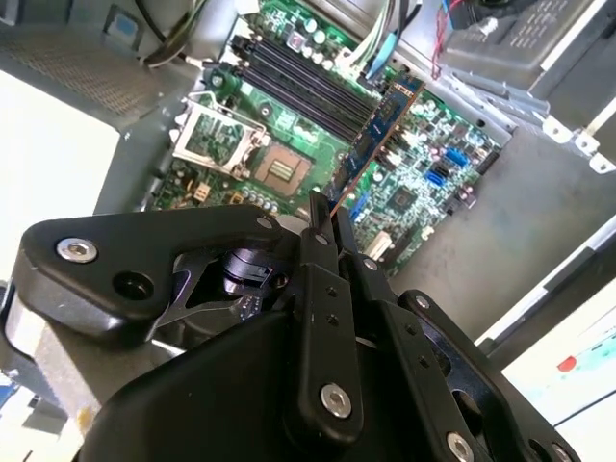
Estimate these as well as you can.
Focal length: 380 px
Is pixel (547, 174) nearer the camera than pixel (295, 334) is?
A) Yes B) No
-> B
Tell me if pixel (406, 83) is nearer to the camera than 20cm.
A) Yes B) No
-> A
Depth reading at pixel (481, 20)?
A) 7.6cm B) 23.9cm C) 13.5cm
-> B
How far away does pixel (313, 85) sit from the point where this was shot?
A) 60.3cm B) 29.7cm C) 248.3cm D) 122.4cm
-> B
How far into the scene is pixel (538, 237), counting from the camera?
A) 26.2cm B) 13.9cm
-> A
